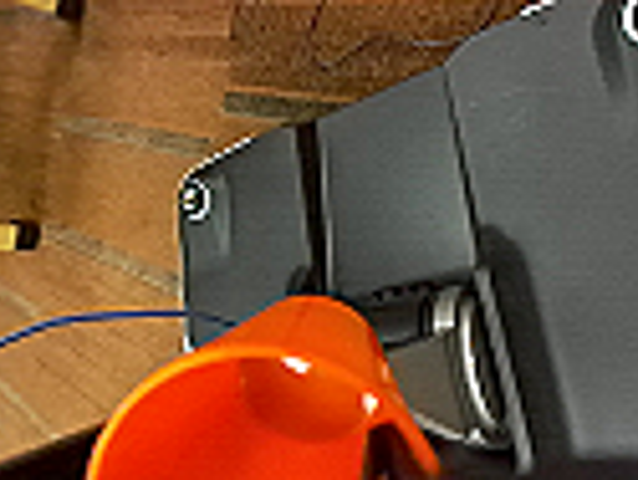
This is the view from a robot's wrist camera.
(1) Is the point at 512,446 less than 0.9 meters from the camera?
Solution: yes
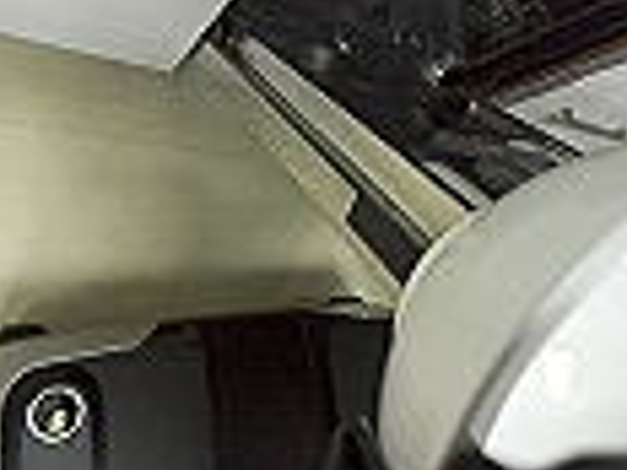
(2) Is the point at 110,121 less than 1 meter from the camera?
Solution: yes
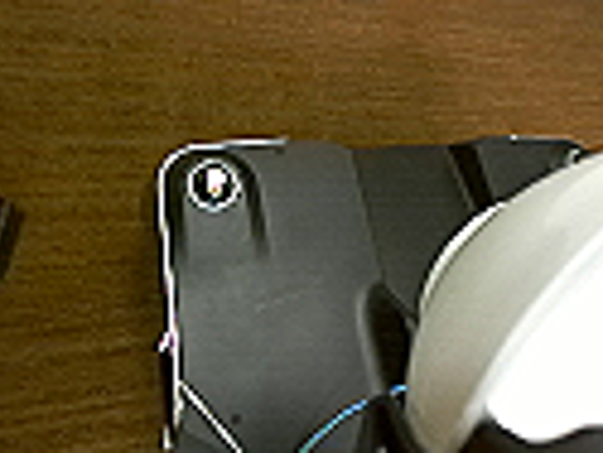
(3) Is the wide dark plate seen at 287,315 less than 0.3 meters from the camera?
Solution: no
